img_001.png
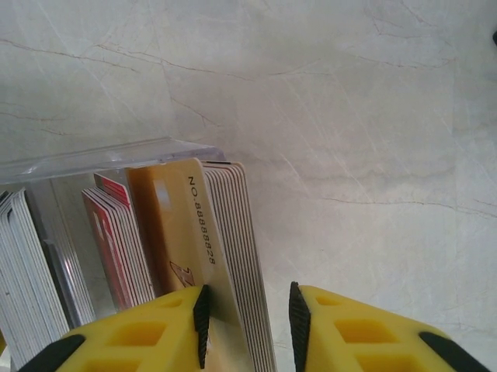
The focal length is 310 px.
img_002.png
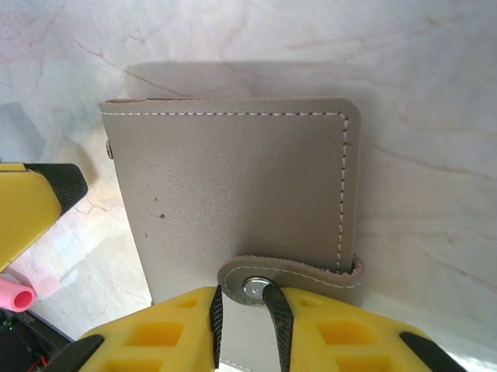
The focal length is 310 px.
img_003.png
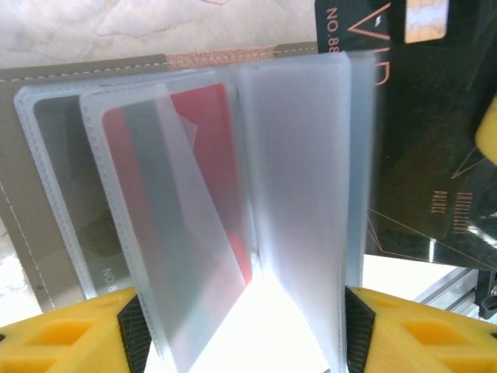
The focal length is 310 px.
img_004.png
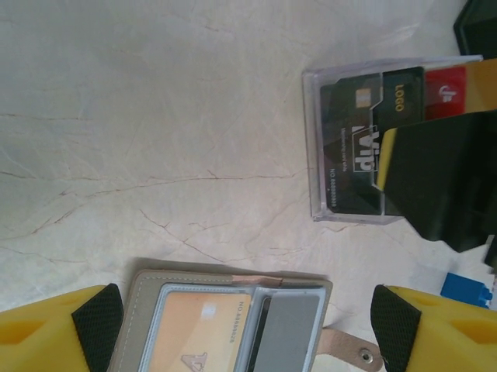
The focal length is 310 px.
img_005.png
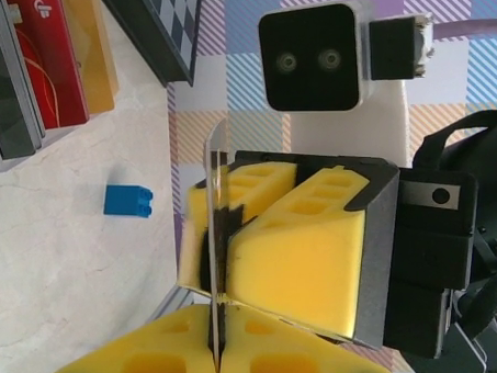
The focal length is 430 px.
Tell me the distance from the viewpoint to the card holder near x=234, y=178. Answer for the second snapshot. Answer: Estimated at 8.2 centimetres.
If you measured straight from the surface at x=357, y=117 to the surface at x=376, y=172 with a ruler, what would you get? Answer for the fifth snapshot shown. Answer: It comes to 4.5 centimetres.
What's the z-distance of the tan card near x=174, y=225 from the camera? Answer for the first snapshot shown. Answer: 9.3 centimetres or so.
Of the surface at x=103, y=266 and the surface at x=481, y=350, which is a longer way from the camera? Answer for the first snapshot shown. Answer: Looks like the surface at x=481, y=350.
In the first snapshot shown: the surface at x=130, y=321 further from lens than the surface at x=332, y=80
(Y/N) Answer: N
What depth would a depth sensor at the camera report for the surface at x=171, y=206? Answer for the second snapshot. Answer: Its depth is about 9.7 centimetres.
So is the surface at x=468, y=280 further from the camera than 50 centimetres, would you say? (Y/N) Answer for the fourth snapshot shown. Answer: N
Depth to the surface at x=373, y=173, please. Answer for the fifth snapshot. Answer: About 14.4 centimetres.
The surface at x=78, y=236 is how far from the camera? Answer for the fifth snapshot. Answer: The surface at x=78, y=236 sits about 39.7 centimetres away.
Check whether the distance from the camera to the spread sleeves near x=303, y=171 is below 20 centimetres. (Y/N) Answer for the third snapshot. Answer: Y
